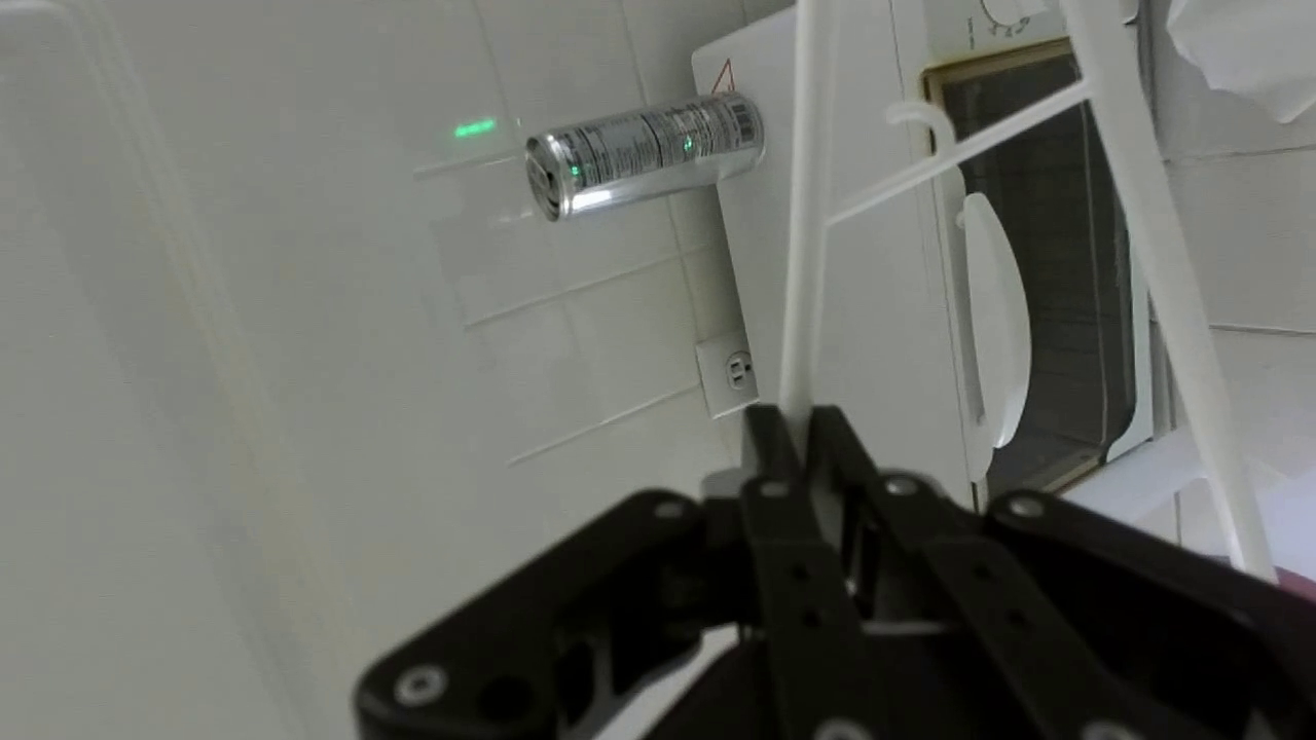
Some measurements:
Please check if the silver can at pixel x=605, y=162's width goes beyond 0.9 inches.
(1) Yes (2) No
Answer: (1) Yes
In the real world, how long is the silver can at pixel x=605, y=162?
(1) 2.2 inches (2) 3.8 inches (3) 6.4 inches
Answer: (3) 6.4 inches
